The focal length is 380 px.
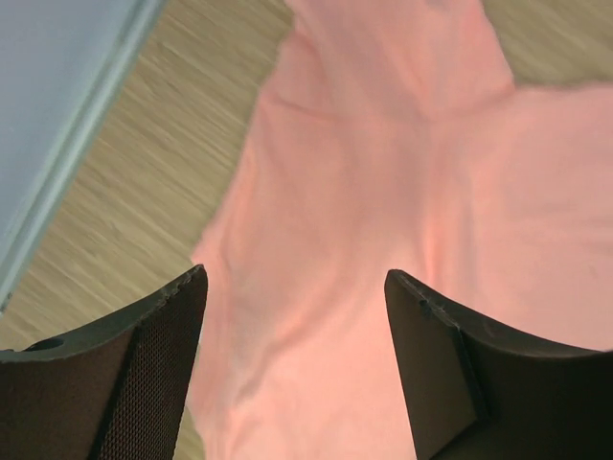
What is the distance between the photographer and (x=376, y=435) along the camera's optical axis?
337 mm

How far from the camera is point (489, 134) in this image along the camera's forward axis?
286 mm

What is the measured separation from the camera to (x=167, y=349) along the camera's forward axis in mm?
105

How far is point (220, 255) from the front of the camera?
331 millimetres

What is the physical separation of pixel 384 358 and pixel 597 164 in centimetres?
22.5

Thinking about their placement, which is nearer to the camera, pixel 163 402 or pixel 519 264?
pixel 163 402

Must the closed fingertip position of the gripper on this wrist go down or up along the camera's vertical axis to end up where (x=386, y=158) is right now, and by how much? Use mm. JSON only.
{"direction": "up", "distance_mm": 77}

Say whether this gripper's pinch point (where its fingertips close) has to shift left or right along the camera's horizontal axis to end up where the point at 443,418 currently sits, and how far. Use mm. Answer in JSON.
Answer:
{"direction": "right", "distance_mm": 38}

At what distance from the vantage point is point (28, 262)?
0.360 metres

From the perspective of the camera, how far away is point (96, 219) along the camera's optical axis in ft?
1.124

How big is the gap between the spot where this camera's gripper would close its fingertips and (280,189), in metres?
0.175

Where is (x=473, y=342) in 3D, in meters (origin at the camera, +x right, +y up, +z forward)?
(0.035, -0.023, 0.079)

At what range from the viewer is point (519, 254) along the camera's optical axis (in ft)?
0.974

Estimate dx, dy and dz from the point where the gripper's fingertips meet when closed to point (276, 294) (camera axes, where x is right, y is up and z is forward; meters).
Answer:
(-0.024, -0.036, 0.180)

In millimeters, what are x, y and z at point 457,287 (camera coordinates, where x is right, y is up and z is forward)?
(123, -46, 308)

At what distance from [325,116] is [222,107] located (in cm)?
8.6

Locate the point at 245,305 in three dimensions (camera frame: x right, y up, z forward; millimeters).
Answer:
(-55, -65, 335)

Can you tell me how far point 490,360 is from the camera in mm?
71

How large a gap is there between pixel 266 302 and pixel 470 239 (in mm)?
179

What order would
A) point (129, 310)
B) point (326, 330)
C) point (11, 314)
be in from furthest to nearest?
point (11, 314) → point (326, 330) → point (129, 310)

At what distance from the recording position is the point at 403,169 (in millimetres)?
299

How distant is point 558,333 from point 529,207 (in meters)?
0.107

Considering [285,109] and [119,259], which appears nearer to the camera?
[285,109]

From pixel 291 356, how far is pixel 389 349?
86 mm

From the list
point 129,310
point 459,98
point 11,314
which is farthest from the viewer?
point 11,314

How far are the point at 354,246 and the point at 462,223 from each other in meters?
0.087

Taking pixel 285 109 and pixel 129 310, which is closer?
pixel 129 310
